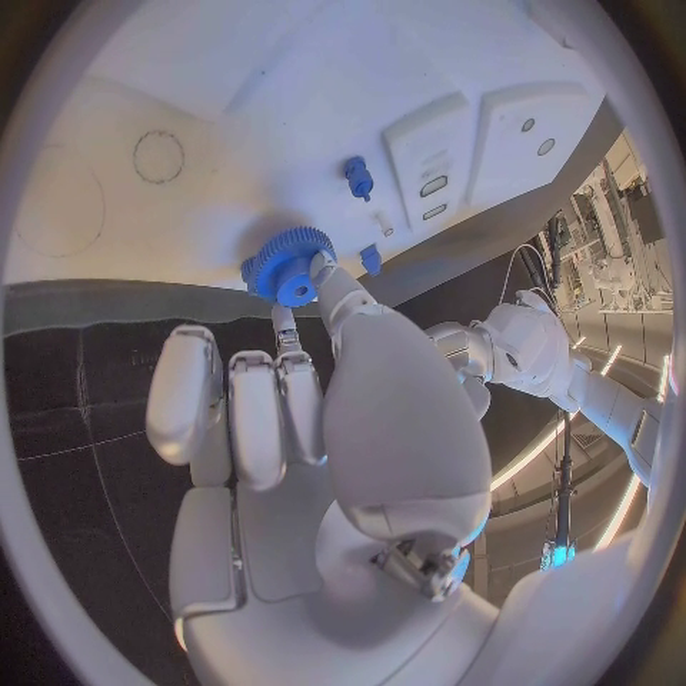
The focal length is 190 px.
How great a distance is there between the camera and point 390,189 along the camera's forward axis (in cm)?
12.4

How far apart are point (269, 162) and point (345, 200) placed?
0.06 m

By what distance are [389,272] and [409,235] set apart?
0.329ft

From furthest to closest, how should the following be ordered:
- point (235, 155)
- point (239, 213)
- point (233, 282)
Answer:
point (233, 282)
point (239, 213)
point (235, 155)

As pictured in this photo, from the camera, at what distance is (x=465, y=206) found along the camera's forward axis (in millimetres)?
166

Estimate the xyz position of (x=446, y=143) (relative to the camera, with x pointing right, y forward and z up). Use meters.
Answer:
(0.068, 0.083, 0.099)

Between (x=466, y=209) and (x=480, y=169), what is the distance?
7.9 centimetres

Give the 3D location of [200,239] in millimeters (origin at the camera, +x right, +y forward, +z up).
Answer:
(-87, 99, 53)

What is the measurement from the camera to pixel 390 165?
102 mm

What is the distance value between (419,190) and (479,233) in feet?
0.77

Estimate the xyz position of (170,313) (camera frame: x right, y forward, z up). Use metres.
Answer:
(-0.171, 0.155, 0.024)

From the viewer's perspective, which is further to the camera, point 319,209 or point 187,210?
point 319,209

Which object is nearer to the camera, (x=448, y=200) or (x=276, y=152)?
(x=276, y=152)

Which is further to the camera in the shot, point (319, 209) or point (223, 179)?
point (319, 209)

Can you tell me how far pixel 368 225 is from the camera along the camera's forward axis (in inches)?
6.38

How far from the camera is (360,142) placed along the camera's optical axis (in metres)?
0.08

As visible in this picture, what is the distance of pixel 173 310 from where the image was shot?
15.4cm

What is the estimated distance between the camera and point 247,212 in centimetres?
10.1

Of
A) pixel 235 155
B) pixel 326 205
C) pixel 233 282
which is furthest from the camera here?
pixel 233 282

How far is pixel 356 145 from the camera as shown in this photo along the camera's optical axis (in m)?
0.08

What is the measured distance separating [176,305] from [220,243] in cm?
8.7

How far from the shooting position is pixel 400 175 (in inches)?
4.07

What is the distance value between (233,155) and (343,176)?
0.07 metres
